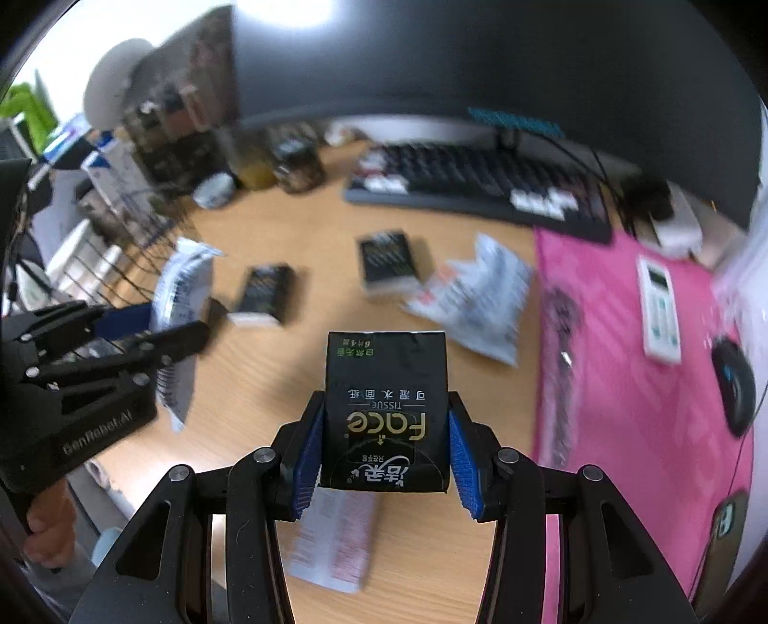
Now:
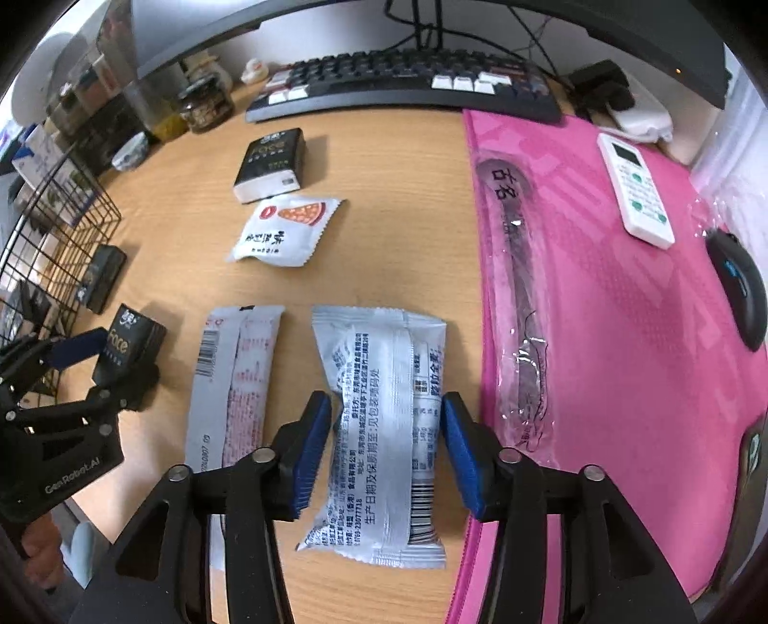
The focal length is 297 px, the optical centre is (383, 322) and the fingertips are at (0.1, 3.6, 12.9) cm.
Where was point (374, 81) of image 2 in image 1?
[464, 188]
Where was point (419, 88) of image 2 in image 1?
[502, 204]
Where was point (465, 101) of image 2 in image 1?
[537, 221]
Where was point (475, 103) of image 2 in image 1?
[545, 223]
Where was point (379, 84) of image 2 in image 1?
[469, 193]
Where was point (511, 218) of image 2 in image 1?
[564, 350]
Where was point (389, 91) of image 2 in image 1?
[477, 202]
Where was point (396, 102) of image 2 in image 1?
[482, 212]
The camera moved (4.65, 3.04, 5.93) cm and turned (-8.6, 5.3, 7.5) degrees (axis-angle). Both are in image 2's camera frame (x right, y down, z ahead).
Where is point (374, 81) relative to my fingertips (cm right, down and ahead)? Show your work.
In image 1: (464, 188)
Lens distortion: too large to triangulate
Depth ≈ 20.5 cm
Right of the camera ≈ -0.8 cm
Down from the camera ≈ -22.1 cm
Offset = (right, down, depth) − fingertips = (-0.8, -22.1, 20.5) − (0.1, 3.6, 12.9) = (-0.9, -25.7, 7.6) cm
Would the fingertips close on that exact spot? no
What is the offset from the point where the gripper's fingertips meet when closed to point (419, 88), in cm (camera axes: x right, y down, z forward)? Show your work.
In image 1: (502, 204)
Lens distortion: too large to triangulate
Depth ≈ 19.8 cm
Right of the camera ≈ 3.2 cm
Down from the camera ≈ -20.5 cm
Offset = (right, down, depth) − fingertips = (3.2, -20.5, 19.8) − (0.1, 3.6, 12.9) = (3.1, -24.1, 6.9) cm
Would the fingertips close on that exact spot? no
